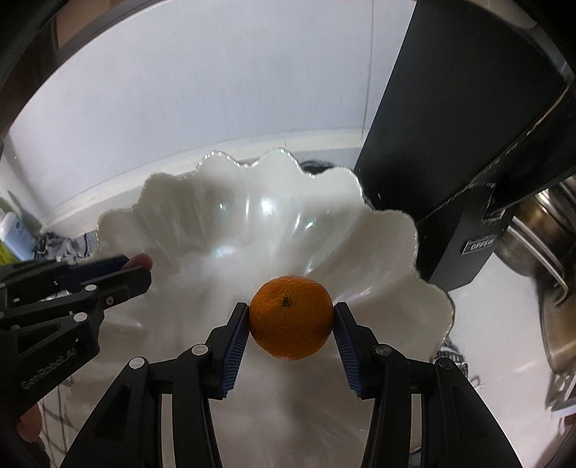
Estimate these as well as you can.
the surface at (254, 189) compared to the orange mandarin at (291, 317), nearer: the orange mandarin at (291, 317)
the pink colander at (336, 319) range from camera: not in this picture
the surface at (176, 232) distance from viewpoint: 0.193 m
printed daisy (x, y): no printed daisy in view
